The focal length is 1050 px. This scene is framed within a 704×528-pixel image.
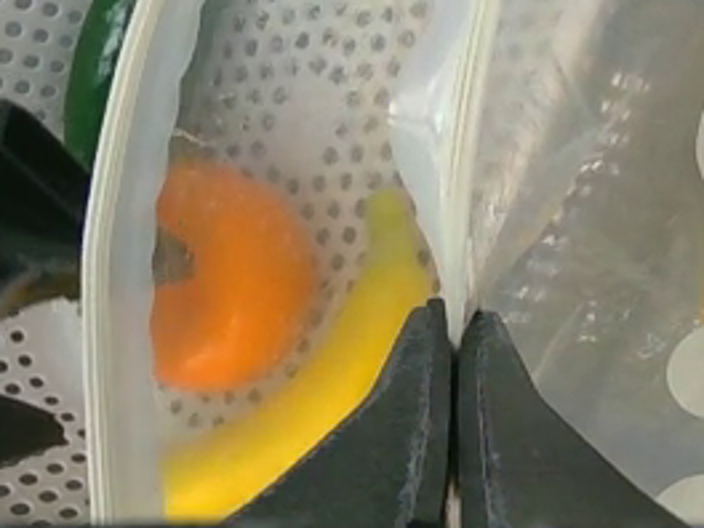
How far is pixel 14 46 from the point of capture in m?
0.421

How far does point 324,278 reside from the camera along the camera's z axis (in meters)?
0.385

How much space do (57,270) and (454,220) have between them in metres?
0.194

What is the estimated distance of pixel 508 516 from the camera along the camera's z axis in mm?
78

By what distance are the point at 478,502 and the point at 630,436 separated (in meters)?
0.106

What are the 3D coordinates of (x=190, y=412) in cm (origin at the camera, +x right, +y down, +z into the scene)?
(-5.6, 5.2, 38.4)

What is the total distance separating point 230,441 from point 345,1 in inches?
6.63

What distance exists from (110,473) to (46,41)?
28.6 cm

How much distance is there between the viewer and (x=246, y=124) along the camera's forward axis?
40.7 cm

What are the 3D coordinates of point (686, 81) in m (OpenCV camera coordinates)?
(0.059, -0.032, 0.178)

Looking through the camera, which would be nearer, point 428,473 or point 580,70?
point 428,473

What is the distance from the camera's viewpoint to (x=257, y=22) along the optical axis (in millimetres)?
407

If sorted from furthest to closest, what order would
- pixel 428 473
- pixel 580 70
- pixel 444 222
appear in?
1. pixel 580 70
2. pixel 444 222
3. pixel 428 473

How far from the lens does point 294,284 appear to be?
0.377 meters

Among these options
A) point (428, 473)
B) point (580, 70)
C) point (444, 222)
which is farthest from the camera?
point (580, 70)

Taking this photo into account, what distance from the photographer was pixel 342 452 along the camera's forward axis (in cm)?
9.5

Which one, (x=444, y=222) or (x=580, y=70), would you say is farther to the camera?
(x=580, y=70)

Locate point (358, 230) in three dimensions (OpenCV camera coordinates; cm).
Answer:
(0.3, -1.3, 38.7)

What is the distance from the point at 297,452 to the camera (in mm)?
360

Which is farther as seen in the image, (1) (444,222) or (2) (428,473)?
(1) (444,222)

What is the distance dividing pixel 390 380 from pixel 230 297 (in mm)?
259

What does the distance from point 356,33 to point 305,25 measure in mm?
21

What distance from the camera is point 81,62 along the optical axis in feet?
1.378
